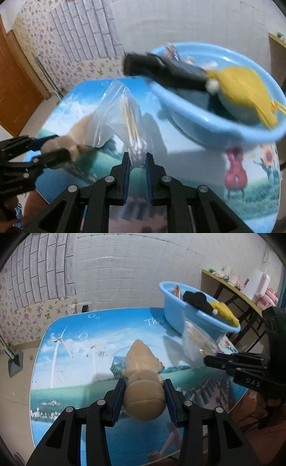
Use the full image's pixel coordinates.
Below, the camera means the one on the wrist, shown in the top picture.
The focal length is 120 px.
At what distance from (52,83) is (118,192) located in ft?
4.569

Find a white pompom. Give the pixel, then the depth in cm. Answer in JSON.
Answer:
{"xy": [212, 86], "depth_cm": 10.4}

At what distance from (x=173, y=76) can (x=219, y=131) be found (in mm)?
56

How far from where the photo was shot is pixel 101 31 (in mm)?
612

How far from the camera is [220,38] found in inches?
16.66

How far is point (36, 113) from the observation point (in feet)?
4.534

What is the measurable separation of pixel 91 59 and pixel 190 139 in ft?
3.120

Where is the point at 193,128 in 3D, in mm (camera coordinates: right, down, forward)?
(57, 12, 126)

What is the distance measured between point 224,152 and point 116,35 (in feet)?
2.581

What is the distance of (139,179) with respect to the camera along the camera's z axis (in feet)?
0.473

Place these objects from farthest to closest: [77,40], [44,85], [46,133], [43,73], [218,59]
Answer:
[44,85] → [43,73] → [77,40] → [46,133] → [218,59]

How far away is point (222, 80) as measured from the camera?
9.6cm

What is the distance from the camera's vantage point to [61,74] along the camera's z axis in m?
1.073

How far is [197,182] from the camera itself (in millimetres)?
129

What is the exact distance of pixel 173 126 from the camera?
193mm

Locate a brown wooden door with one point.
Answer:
[7,77]

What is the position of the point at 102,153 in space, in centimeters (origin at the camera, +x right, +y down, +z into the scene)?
(-6.5, 5.9, 17.9)

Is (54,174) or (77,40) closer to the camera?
(54,174)

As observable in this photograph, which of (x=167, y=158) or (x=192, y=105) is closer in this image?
(x=192, y=105)
